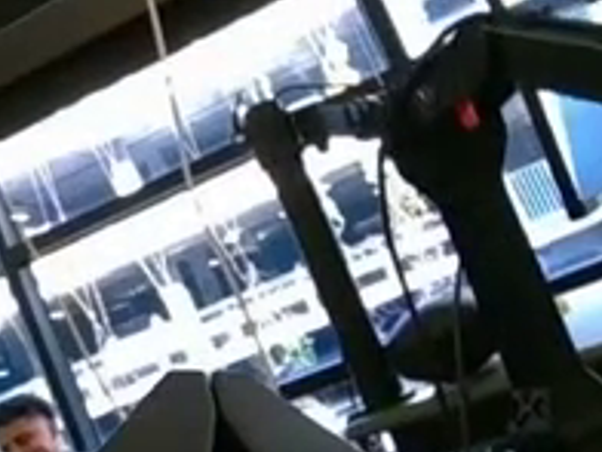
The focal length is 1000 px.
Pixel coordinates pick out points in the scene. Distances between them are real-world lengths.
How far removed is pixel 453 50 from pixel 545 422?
26.3 cm

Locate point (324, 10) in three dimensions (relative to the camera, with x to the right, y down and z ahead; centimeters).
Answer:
(5.7, -69.2, 330.4)

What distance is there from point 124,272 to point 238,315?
1.353 ft

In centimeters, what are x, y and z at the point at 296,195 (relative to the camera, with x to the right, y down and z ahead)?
(-1.1, -3.6, 122.1)

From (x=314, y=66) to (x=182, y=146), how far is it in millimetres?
500

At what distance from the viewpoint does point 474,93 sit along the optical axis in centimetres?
71.7

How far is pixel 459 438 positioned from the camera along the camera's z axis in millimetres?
1201

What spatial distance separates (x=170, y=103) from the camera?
333.7 cm

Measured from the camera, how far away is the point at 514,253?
74.0cm

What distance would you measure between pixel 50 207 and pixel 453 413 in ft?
7.885

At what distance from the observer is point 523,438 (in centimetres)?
74.3

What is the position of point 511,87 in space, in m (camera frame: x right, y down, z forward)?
(0.139, -0.095, 0.731)

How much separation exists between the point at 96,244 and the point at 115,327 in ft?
0.958

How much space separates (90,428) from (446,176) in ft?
9.285

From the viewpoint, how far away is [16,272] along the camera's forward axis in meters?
3.360

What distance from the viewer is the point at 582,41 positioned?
2.085 feet

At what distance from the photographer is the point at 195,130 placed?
10.961ft

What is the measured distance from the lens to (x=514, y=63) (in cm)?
68.6
